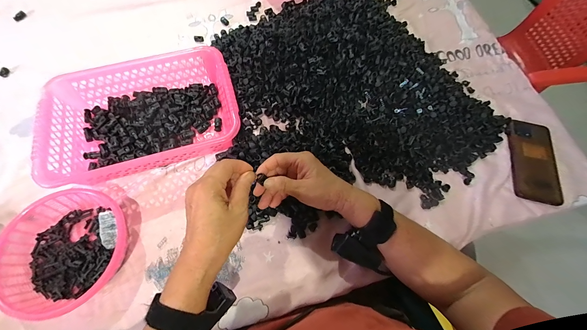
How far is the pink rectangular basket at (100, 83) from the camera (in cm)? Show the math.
Edge pixels: (32, 139), (236, 98)
True size across the view ≈ 37.5 cm
Size in the image = √((236 - 32)² + (139 - 98)²) = 208 px
Focal length ≈ 260 px
Distance from the camera = focal length × true size / size in the image = 260 × 37.5 / 208 = 46.9 cm
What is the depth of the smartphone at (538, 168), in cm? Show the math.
Edge pixels: (525, 121), (541, 203)
True size across the view ≈ 15.4 cm
Size in the image = √((541 - 525)² + (203 - 121)²) = 84 px
Distance from the camera = focal length × true size / size in the image = 260 × 15.4 / 84 = 47.7 cm
